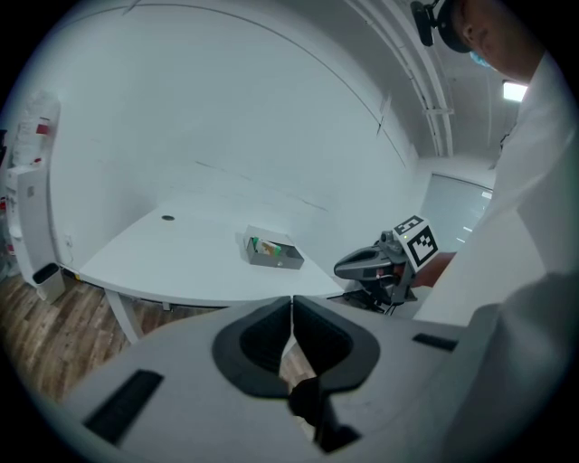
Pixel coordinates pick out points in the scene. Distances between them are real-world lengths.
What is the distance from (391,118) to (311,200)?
57.06 inches

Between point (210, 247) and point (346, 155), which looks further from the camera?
point (346, 155)

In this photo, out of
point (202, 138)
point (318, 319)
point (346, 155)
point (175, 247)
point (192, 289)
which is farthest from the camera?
point (346, 155)

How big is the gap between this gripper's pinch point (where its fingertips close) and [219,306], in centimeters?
29.6

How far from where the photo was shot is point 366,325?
6.0 cm

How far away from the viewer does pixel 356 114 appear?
894 millimetres

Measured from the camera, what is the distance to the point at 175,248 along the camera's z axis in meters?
0.382

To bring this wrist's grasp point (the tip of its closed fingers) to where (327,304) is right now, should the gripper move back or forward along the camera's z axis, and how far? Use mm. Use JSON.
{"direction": "back", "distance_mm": 20}

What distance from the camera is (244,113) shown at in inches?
23.99

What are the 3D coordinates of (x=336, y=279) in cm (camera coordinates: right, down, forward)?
(55.1, 58.0, 151.8)

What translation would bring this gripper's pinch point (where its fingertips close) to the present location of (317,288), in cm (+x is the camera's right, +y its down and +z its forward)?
(10.1, 17.6, 40.0)

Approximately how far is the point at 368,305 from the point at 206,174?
2.308m

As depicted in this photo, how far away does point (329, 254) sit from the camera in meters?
1.288

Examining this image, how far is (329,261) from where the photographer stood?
1331 millimetres

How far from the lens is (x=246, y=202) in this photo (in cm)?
80.0

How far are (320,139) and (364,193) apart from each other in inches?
26.97

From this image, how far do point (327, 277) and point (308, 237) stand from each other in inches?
19.60

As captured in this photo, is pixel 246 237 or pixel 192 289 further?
pixel 246 237

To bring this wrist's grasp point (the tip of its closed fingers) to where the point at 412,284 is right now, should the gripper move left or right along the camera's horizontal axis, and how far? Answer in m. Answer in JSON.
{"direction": "right", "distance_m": 0.235}

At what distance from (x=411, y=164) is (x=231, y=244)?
8.169 ft

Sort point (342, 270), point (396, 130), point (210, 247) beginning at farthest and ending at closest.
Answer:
1. point (396, 130)
2. point (210, 247)
3. point (342, 270)

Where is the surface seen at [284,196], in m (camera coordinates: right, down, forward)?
(-0.039, -0.229, 0.892)

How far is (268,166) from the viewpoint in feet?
2.565

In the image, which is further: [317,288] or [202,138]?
[202,138]

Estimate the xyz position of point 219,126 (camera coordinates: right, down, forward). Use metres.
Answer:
(-0.384, -0.570, 0.584)

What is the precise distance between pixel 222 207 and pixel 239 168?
0.247 metres

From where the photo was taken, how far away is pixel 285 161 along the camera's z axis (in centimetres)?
81.1
